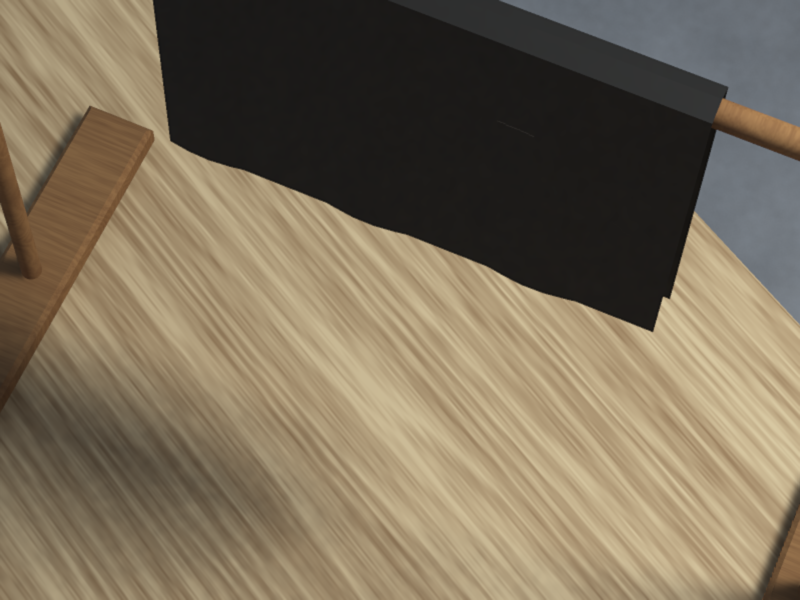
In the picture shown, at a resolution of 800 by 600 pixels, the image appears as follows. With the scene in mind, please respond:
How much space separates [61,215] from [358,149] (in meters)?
0.272

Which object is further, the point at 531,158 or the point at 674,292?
the point at 674,292

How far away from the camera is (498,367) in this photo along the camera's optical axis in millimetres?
912

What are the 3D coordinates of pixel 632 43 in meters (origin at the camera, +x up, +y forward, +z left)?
(0.218, 1.906, -0.198)

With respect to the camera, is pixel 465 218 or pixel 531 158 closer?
pixel 531 158

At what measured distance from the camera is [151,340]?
914 millimetres

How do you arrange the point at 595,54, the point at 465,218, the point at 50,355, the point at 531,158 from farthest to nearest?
the point at 50,355 > the point at 465,218 > the point at 531,158 > the point at 595,54

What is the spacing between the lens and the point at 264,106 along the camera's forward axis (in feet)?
2.260

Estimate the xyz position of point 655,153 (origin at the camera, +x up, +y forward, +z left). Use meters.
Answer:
(0.040, 0.619, -0.071)

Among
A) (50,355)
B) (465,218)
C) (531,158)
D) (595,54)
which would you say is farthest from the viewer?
(50,355)

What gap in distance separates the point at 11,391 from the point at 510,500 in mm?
205

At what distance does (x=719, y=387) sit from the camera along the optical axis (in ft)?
2.983

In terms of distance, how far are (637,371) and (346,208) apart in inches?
9.06

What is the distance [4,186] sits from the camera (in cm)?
84.2

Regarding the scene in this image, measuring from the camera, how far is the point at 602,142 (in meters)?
0.626

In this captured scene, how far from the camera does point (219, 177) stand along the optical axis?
94.8 cm

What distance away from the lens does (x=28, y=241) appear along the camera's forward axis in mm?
885

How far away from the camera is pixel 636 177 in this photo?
2.079ft

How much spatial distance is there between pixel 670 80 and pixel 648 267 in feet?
0.297

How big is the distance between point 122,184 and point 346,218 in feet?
0.310

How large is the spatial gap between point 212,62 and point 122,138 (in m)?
0.270

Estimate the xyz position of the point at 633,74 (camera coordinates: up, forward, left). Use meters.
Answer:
(0.060, 0.599, -0.062)

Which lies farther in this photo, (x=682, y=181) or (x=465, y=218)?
(x=465, y=218)
